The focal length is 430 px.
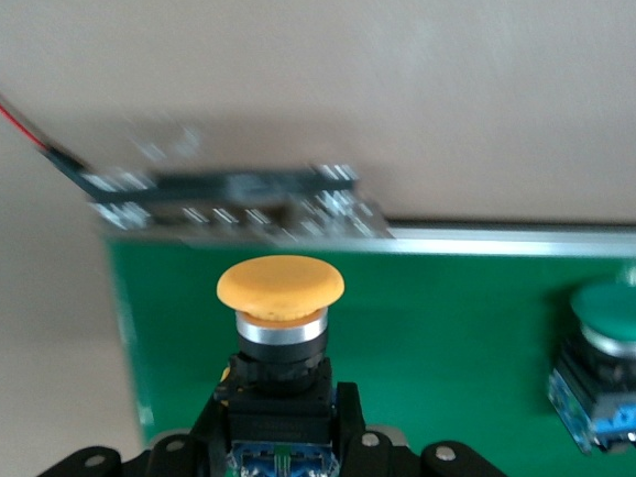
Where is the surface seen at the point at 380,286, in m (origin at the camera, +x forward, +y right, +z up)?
(0.199, 0.029, -0.022)

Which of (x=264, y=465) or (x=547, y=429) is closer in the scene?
(x=264, y=465)

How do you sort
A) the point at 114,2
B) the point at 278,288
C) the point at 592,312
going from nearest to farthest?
1. the point at 278,288
2. the point at 592,312
3. the point at 114,2

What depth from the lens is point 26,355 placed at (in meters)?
0.296

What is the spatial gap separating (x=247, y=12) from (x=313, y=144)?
0.075 metres

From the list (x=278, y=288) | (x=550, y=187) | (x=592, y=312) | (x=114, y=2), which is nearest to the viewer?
(x=278, y=288)

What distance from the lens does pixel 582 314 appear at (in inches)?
7.64

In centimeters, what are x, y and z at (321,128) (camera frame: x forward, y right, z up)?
(24.1, 0.2, 6.2)

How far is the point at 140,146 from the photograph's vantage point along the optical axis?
0.801 ft

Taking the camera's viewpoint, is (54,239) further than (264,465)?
Yes

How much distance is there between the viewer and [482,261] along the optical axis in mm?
195

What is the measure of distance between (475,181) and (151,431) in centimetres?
23.5

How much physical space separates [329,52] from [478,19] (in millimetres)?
78

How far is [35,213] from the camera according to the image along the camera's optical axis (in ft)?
0.847

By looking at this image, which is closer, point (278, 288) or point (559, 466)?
point (278, 288)

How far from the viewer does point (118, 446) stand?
0.327 metres

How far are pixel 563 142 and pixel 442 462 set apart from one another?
209mm

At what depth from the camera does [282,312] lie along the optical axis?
4.55 inches

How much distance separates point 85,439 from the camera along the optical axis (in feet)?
1.062

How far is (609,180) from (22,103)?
1.112 ft

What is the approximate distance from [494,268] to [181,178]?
0.151 metres

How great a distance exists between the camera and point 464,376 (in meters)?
0.216

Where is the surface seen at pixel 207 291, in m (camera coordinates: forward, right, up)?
(0.202, -0.053, -0.025)
